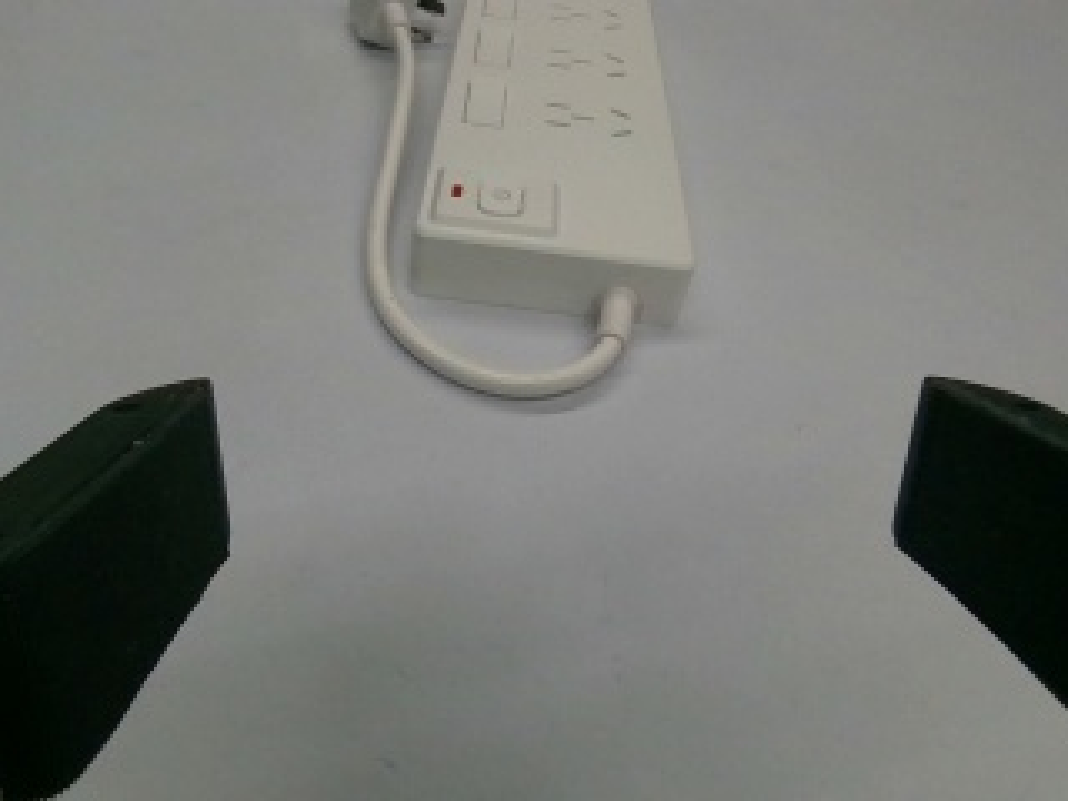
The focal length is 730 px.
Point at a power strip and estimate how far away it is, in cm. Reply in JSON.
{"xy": [552, 225], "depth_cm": 22.0}
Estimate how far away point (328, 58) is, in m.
0.318
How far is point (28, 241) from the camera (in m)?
0.224
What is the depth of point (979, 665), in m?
0.173
